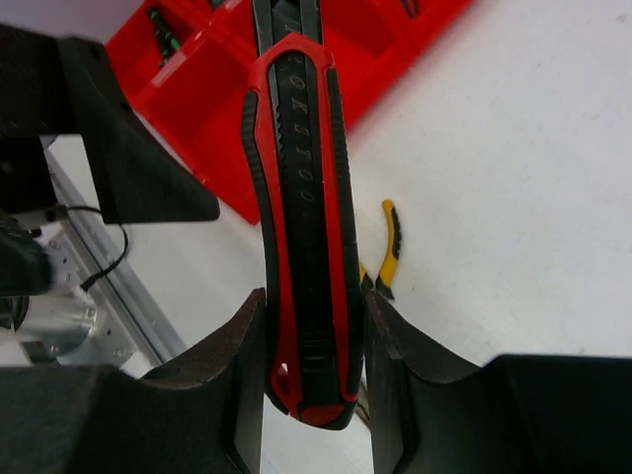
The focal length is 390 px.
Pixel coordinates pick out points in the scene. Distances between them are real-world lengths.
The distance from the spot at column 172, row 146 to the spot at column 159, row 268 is 14.6 cm.
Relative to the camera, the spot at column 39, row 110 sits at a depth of 18.3 cm.
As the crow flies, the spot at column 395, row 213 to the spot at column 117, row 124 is 25.0 cm.
